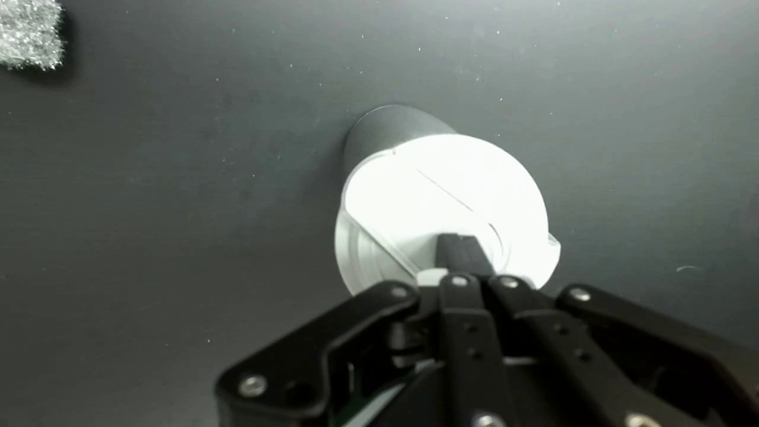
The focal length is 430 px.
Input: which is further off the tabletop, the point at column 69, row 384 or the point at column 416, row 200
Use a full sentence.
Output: Of the point at column 69, row 384 and the point at column 416, row 200, the point at column 416, row 200 is higher.
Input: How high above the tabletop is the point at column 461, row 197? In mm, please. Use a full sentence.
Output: The point at column 461, row 197 is 242mm above the tabletop.
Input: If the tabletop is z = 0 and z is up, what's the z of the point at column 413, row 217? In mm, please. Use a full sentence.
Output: The point at column 413, row 217 is 242mm above the tabletop.
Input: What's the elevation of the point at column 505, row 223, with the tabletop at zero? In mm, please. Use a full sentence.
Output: Measured up from the tabletop, the point at column 505, row 223 is at 244mm.
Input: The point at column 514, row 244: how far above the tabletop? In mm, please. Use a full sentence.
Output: Relative to the tabletop, the height of the point at column 514, row 244 is 245mm.
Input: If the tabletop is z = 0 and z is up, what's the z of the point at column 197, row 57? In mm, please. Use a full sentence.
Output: Measured up from the tabletop, the point at column 197, row 57 is at 0mm.
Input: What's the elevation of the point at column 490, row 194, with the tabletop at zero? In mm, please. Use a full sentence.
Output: The point at column 490, row 194 is 242mm above the tabletop.
